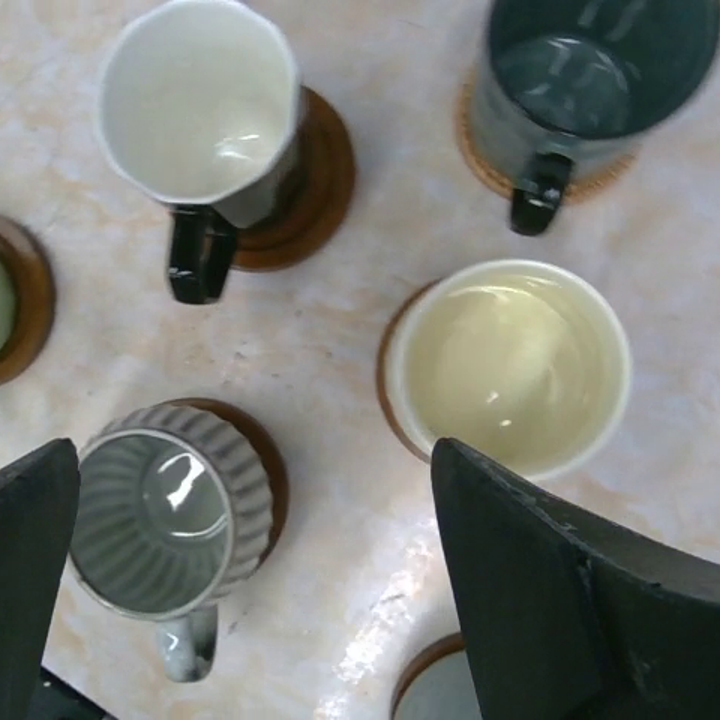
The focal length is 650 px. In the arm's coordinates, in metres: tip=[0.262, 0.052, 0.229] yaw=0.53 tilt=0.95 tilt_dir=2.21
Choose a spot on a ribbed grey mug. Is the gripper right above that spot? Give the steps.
Ribbed grey mug: at (171, 533)
Where the gripper would land: (317, 427)
Offset right in the image ≈ -0.081 m
Offset up in the image ≈ -0.059 m
Image right, in the arm's axes = (cos(yaw), sin(yaw)) = (cos(0.53), sin(0.53)) = (0.863, 0.506)
Image up, in the arm's axes = (-sin(yaw), cos(yaw)) = (-0.506, 0.863)
Move = offset right * image right + offset up * image up = -0.081 * (0.863, 0.506) + (-0.059) * (-0.506, 0.863) = (-0.040, -0.092) m
Target = tip + move = (0.262, 0.052) + (-0.040, -0.092) = (0.222, -0.040) m
Length of the move = sqrt((-0.040)^2 + (-0.092)^2) = 0.100 m
Lined up (within 0.02 m)? 0.100 >= 0.02, so no
